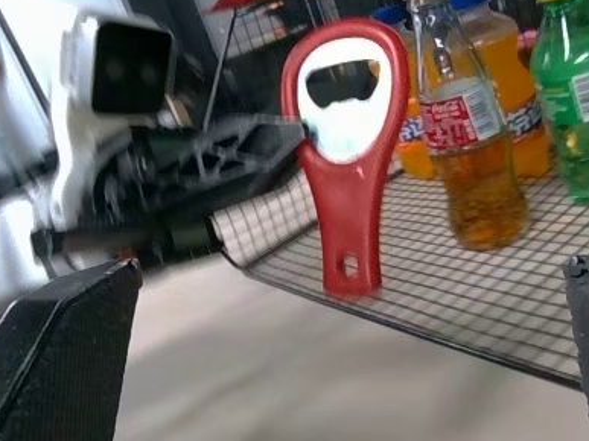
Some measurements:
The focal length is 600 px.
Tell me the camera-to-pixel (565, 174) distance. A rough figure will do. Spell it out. Forty centimetres
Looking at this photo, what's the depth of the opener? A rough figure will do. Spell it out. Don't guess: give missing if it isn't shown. Twenty centimetres
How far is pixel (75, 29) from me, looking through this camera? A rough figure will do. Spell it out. Twenty-six centimetres
